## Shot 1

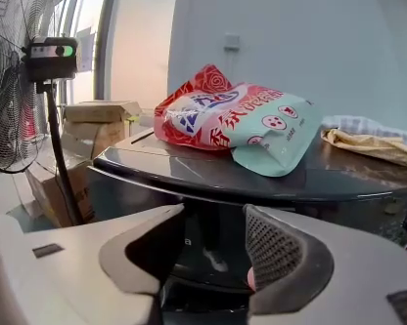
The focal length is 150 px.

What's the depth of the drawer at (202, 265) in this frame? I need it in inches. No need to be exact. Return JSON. {"answer_in": 6}
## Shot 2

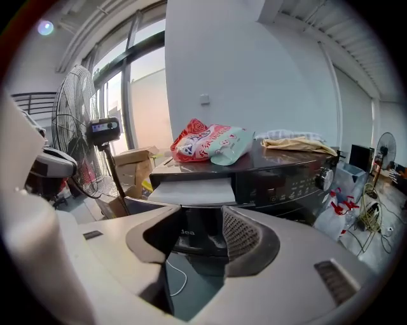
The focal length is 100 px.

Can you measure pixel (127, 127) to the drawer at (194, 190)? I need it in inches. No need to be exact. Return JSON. {"answer_in": 71}
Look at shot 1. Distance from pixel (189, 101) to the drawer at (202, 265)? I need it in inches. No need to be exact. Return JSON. {"answer_in": 9}
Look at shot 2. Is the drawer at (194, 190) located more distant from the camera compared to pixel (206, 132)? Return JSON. {"answer": false}
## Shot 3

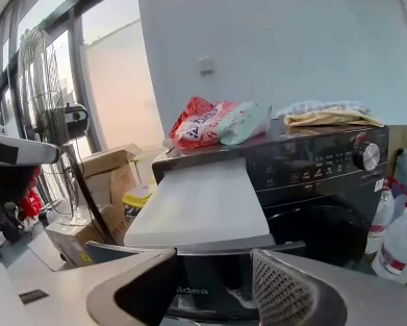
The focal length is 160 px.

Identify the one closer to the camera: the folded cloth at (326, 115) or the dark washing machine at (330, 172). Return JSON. {"answer": "dark washing machine"}
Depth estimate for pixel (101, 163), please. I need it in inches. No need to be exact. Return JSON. {"answer_in": 46}
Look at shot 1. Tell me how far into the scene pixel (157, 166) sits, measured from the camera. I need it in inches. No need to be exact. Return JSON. {"answer_in": 5}
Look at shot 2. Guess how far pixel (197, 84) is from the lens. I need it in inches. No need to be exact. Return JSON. {"answer_in": 31}
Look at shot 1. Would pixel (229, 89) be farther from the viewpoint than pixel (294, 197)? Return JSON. {"answer": true}
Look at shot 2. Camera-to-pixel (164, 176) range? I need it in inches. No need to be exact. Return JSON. {"answer_in": 9}
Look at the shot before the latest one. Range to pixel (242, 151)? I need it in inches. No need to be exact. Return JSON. {"answer_in": 9}
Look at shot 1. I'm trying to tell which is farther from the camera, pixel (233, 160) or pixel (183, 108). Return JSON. {"answer": "pixel (183, 108)"}
